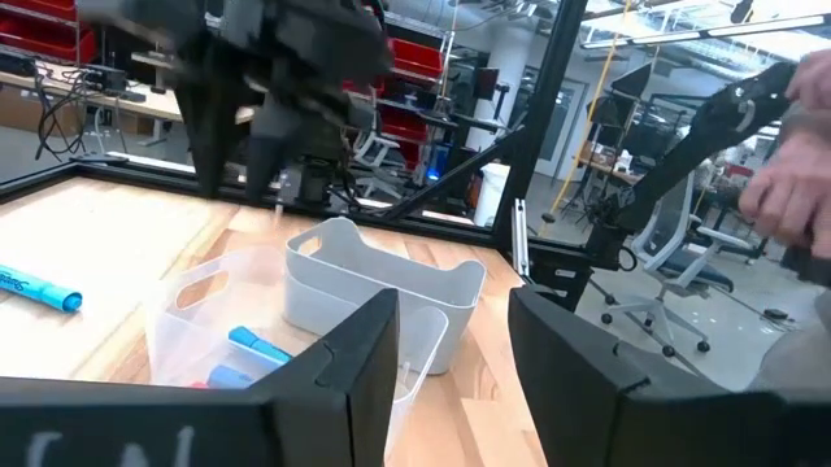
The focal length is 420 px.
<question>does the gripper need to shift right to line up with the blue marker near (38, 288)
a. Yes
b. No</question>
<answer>b</answer>
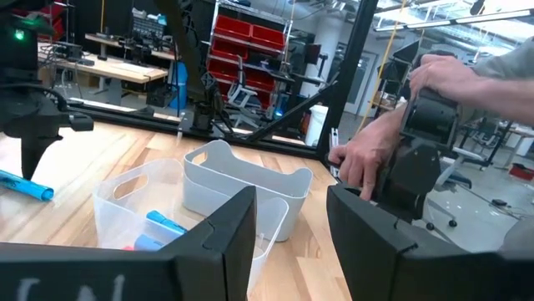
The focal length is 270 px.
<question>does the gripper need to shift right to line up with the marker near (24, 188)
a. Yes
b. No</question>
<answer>b</answer>
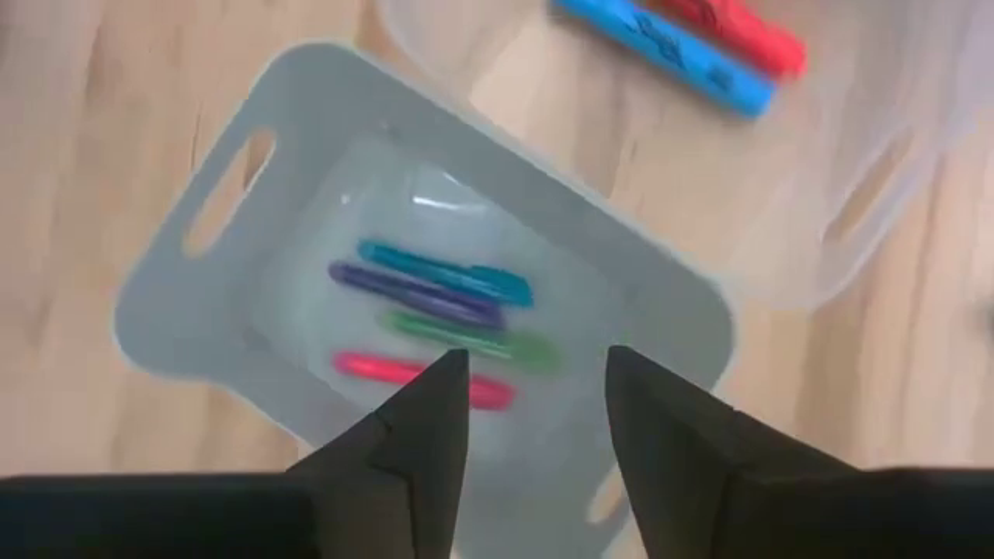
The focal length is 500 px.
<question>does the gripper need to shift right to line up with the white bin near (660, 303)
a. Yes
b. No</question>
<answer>a</answer>
